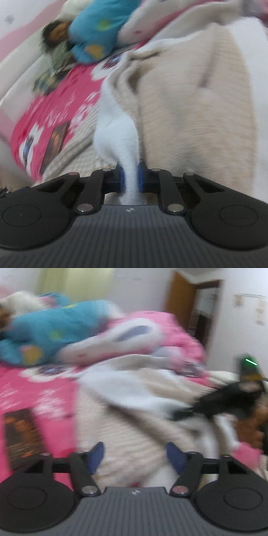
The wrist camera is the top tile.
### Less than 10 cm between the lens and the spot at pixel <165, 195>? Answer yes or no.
yes

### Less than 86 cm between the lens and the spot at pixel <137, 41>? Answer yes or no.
yes

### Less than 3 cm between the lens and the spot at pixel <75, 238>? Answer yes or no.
no

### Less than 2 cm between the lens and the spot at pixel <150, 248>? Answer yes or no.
no

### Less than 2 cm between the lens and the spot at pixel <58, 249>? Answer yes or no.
no

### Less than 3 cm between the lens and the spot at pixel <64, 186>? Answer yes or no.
no

